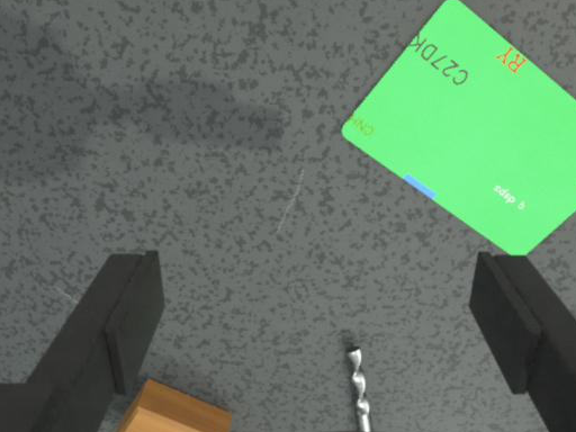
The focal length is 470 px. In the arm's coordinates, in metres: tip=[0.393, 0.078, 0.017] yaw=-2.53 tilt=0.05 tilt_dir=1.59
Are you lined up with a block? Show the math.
Block: pixel (171, 415)
Going straight down, the gripper lands at: (316, 150)
Gap right in the image ~ -0.059 m
Gap up in the image ~ -0.117 m
Image right, in the arm's axes = (cos(yaw), sin(yaw)) = (cos(-2.53), sin(-2.53)) = (-0.819, -0.574)
Image up, in the arm's axes = (-sin(yaw), cos(yaw)) = (0.574, -0.819)
Move = gap right * image right + gap up * image up = -0.059 * (-0.819, -0.574) + (-0.117) * (0.574, -0.819) = (-0.019, 0.130) m
New position = tip + move = (0.393, 0.078) + (-0.019, 0.130) = (0.374, 0.208) m
Length of the move = sqrt((-0.019)**2 + 0.130**2) = 0.131 m
Lined up (within 0.02 m)? 0.131 >= 0.02, so no
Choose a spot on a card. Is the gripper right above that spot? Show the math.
Card: pixel (485, 132)
Going straight down, the gripper lands at: (316, 150)
Gap right in the image ~ 0.056 m
Gap up in the image ~ 0.007 m
Image right, in the arm's axes = (cos(yaw), sin(yaw)) = (cos(-2.53), sin(-2.53)) = (-0.819, -0.574)
Image up, in the arm's axes = (-sin(yaw), cos(yaw)) = (0.574, -0.819)
Move = gap right * image right + gap up * image up = 0.056 * (-0.819, -0.574) + 0.007 * (0.574, -0.819) = (-0.042, -0.038) m
New position = tip + move = (0.393, 0.078) + (-0.042, -0.038) = (0.351, 0.040) m
Length of the move = sqrt((-0.042)**2 + (-0.038)**2) = 0.057 m
Lined up (within 0.02 m)? 0.057 >= 0.02, so no
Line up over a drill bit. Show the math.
Drill bit: pixel (360, 386)
Going straight down, the gripper lands at: (316, 150)
Gap right in the image ~ 0.022 m
Gap up in the image ~ -0.107 m
Image right, in the arm's axes = (cos(yaw), sin(yaw)) = (cos(-2.53), sin(-2.53)) = (-0.819, -0.574)
Image up, in the arm's axes = (-sin(yaw), cos(yaw)) = (0.574, -0.819)
Move = gap right * image right + gap up * image up = 0.022 * (-0.819, -0.574) + (-0.107) * (0.574, -0.819) = (-0.079, 0.075) m
New position = tip + move = (0.393, 0.078) + (-0.079, 0.075) = (0.314, 0.153) m
Length of the move = sqrt((-0.079)**2 + 0.075**2) = 0.109 m
Lined up already (within 0.02 m)? 0.109 >= 0.02, so no
